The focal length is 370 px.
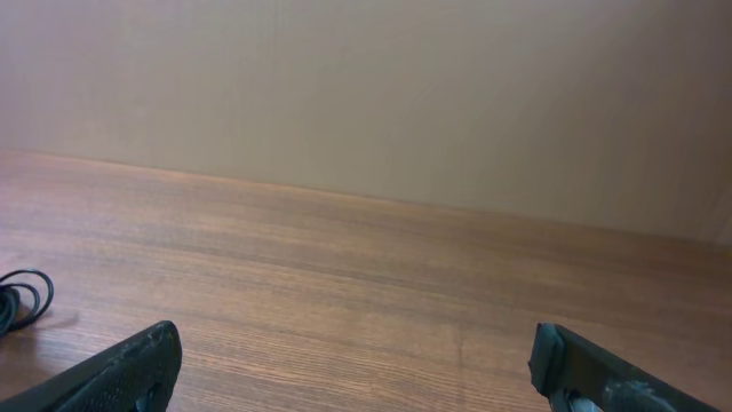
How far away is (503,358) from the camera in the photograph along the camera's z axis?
0.337 metres

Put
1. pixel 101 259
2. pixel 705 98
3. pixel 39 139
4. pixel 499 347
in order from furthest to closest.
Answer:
pixel 39 139 → pixel 705 98 → pixel 101 259 → pixel 499 347

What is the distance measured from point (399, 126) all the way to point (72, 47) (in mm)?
543

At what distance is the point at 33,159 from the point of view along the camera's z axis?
0.649 m

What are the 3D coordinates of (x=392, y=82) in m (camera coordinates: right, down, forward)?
(0.046, -0.184, 0.558)

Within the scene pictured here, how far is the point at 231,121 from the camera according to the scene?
0.614 meters

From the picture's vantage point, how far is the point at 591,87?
52.8cm

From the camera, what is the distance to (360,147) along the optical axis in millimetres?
607

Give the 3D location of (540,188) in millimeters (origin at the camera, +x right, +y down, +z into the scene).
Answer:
(289, -27, 601)

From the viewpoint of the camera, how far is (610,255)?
529 mm

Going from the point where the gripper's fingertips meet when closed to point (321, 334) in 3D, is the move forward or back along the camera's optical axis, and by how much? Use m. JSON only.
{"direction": "forward", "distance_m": 0.249}

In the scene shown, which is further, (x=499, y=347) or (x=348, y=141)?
(x=348, y=141)

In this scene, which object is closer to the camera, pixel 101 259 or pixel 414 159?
pixel 101 259

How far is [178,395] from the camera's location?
0.903ft

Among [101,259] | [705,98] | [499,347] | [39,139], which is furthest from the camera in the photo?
[39,139]

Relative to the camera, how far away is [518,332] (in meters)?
0.369

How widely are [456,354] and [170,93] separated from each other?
1.898ft

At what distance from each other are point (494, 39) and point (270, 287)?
1.458 ft

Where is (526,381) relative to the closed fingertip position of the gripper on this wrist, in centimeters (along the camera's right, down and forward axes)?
(14.1, 11.6, 22.0)

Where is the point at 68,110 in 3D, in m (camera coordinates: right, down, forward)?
(-0.514, -0.165, 0.641)

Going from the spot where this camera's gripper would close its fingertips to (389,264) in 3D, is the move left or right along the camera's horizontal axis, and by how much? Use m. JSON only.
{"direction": "right", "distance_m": 0.033}

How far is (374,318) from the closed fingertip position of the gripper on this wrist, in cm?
28.6

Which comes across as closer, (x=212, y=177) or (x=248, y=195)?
(x=248, y=195)

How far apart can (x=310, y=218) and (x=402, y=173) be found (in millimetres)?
173

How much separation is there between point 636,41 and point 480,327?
44.6 centimetres

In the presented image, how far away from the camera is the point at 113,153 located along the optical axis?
66.6 centimetres

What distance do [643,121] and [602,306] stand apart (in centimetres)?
29.9
